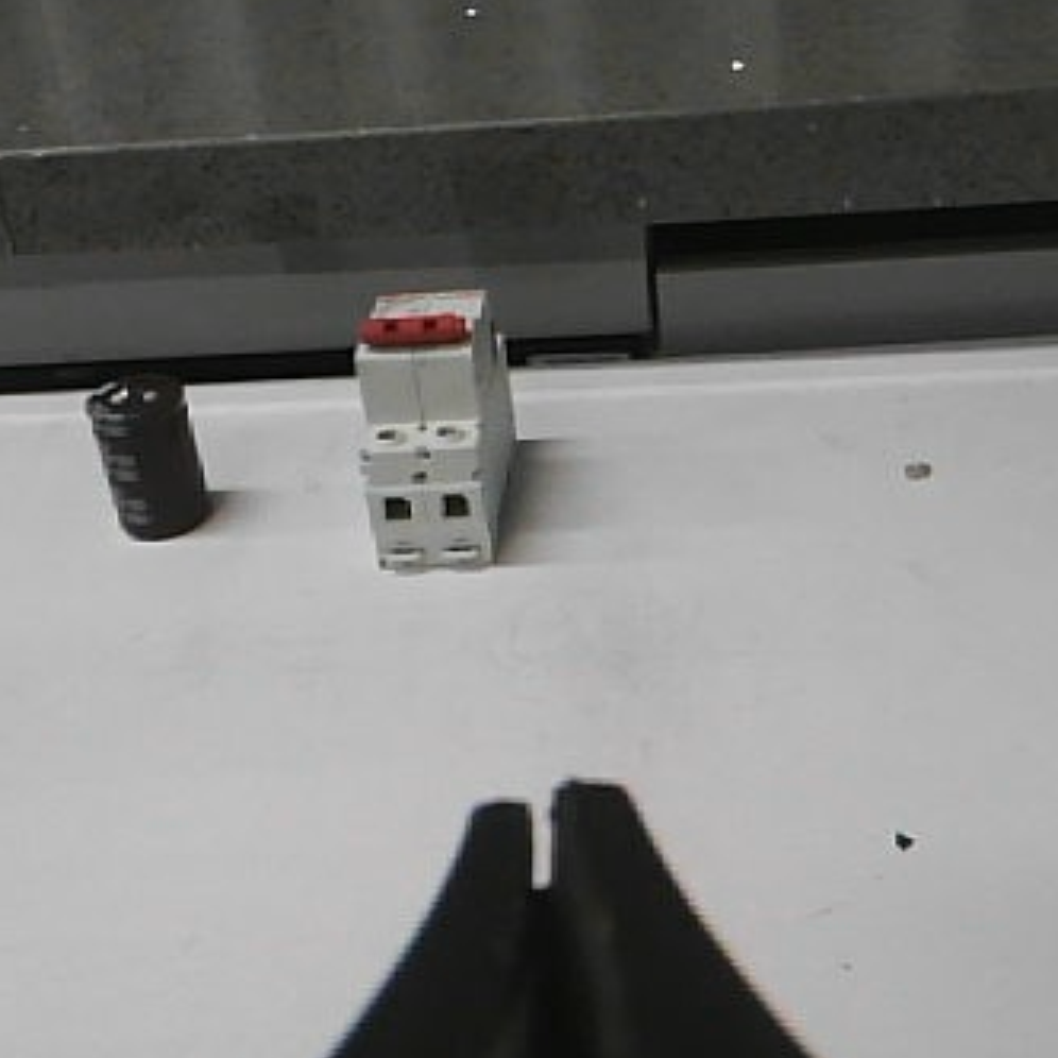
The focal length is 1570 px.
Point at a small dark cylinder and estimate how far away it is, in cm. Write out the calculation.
Location: (138, 412)
Endpoints: (128, 376), (174, 532)
Span in pixels = sqrt((174 - 128)^2 + (532 - 376)^2) = 163 px
Physical span ≈ 5.1 cm
Depth = focal length * physical span / span in pixels = 1570 * 5.1 / 163 = 49.1 cm
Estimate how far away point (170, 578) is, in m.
0.484
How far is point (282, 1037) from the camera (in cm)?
32.7
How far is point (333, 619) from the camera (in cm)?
45.7
